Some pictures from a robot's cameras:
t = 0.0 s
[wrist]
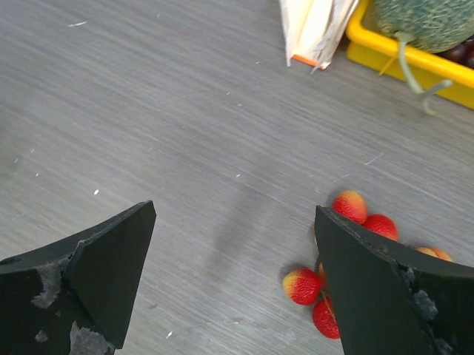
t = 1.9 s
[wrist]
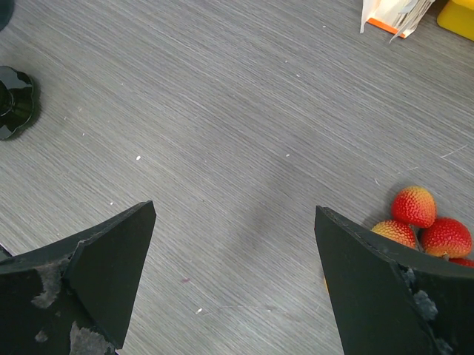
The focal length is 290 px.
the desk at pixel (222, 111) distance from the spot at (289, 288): 8.1 inches
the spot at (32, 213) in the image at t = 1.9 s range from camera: 13.9 inches
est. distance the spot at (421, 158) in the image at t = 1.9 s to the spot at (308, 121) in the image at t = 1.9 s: 4.7 inches
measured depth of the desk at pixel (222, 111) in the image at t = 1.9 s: 13.0 inches
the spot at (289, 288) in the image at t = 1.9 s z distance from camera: 11.8 inches
